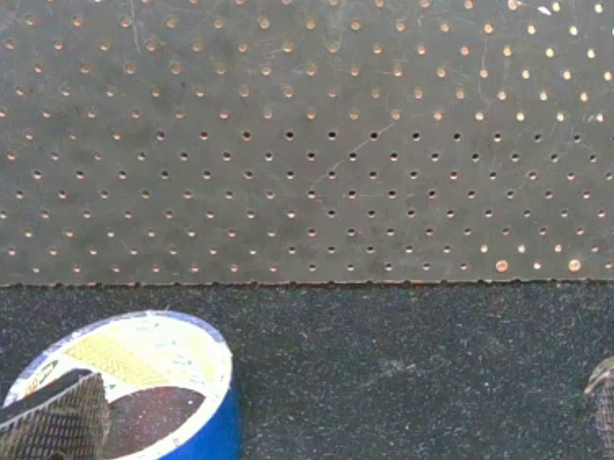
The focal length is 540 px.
> If you kept only the pixel columns with index above width / 2, would the tape roll at pixel (x=156, y=352) still be visible?
no
> Is the tape roll at pixel (x=156, y=352) most distant from the left or right edge of the photo?
right
